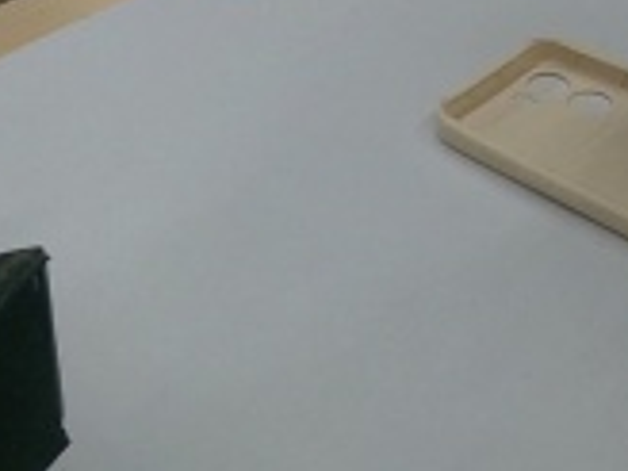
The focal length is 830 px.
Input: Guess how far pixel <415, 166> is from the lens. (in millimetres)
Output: 327 mm
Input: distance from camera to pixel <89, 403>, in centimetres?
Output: 25.2 cm
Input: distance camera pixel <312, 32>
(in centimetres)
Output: 41.1 cm
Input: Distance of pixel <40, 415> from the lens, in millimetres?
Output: 94 mm
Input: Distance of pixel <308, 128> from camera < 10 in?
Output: No
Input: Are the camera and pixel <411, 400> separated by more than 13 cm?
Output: Yes
